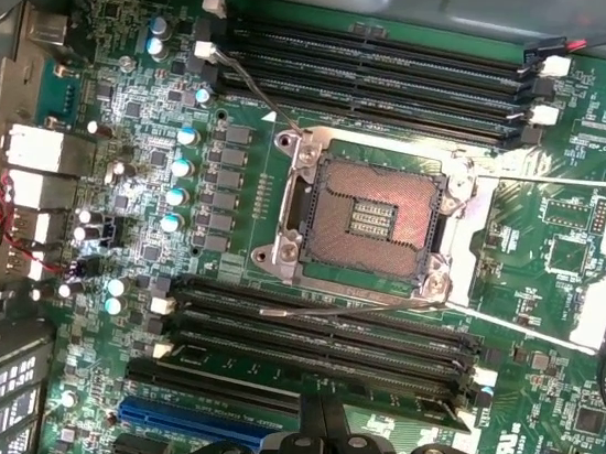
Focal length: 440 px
Can you estimate how far point (40, 89) is from the motherboard at pixel (549, 246) (metres)? -> 0.248
Please tell me the depth of the motherboard at pixel (549, 246) as seen from the camera. Report lengths in metres. -> 0.206
Is point (436, 217) in excess of 0.32 meters from the lens? Answer yes or no. -> No.
